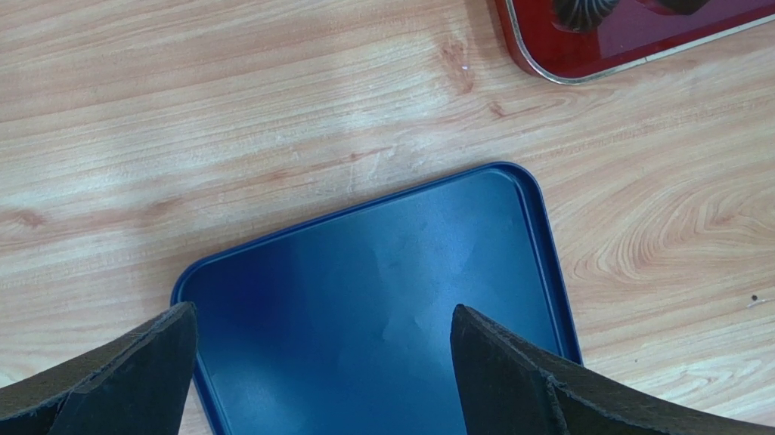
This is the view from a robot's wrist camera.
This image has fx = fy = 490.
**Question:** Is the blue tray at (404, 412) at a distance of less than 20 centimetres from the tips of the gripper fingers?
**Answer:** Yes

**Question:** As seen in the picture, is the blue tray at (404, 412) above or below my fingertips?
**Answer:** Below

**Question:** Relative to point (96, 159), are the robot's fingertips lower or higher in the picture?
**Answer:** Lower

